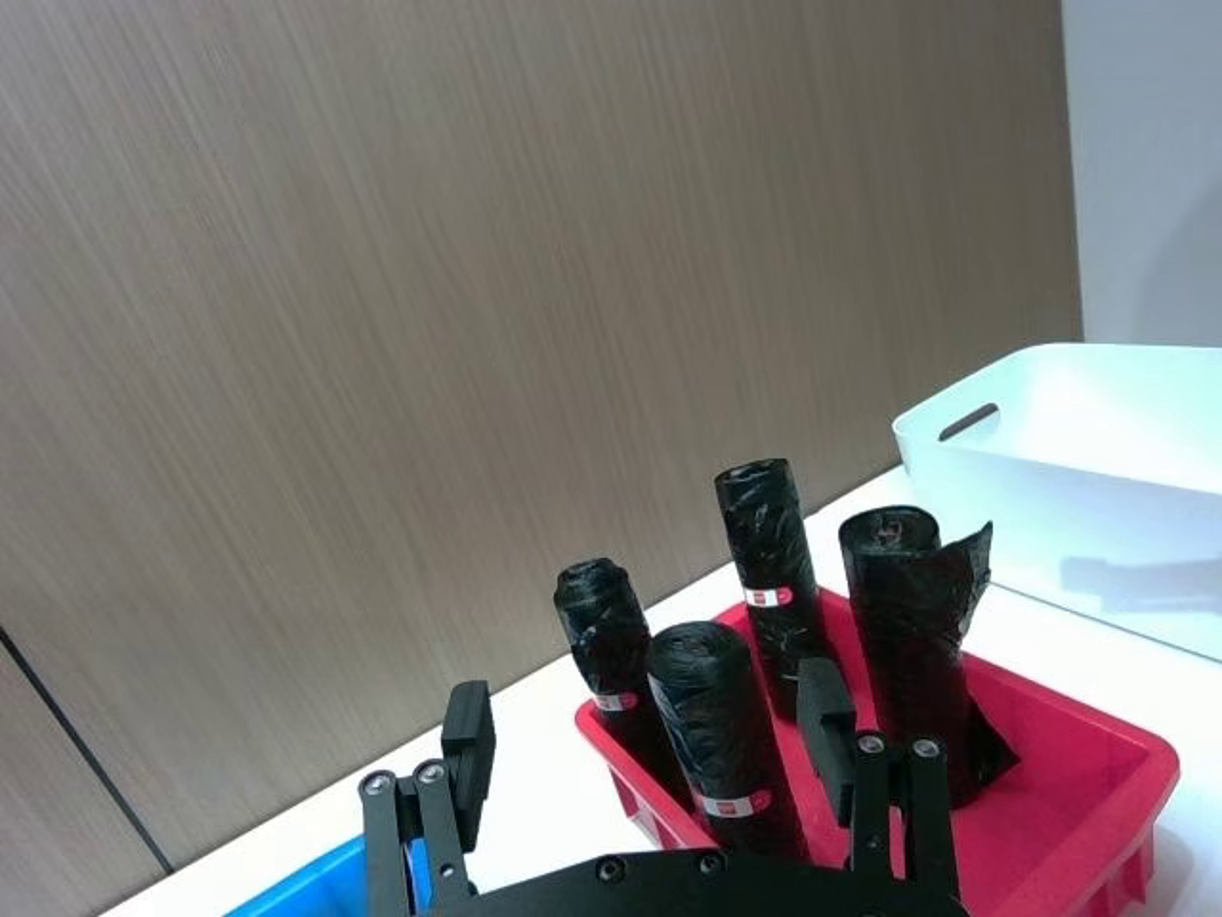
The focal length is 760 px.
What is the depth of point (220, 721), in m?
0.505
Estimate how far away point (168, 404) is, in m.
0.461
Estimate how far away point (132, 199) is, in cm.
43.6
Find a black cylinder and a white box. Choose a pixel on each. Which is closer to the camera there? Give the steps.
Black cylinder: at (701, 679), depth ≈ 29.0 cm
White box: at (1083, 447), depth ≈ 62.8 cm
Depths: 29.0 < 62.8
Closer to the camera: black cylinder
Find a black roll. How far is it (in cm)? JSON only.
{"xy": [913, 587], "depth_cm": 32.7}
